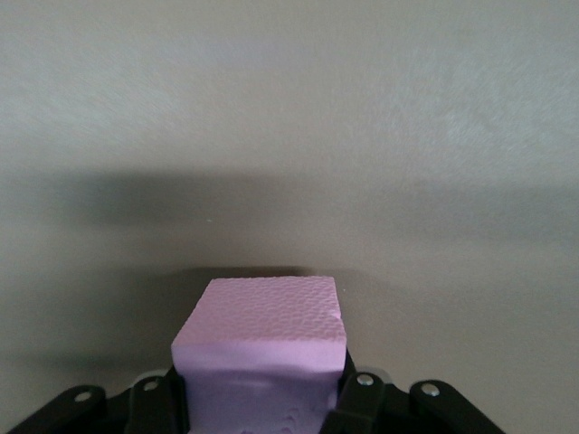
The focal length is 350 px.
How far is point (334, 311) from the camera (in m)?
0.131
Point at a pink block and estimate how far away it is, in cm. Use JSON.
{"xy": [258, 350], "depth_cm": 11.1}
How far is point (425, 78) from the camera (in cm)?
18.0
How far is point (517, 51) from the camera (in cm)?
17.5
